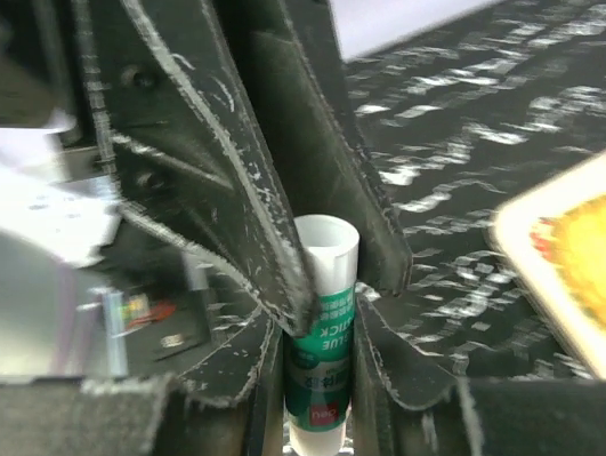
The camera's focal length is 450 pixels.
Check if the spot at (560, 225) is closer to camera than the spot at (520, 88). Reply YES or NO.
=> YES
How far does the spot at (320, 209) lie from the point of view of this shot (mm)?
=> The spot at (320, 209) sits about 119 millimeters away.
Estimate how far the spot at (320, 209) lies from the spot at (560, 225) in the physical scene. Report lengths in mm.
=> Approximately 448 millimeters.
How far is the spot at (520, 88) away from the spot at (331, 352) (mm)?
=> I get 620 millimeters.
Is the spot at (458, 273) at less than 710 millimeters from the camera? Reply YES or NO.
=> YES
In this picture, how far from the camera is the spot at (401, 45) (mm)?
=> Somewhere near 700 millimeters.
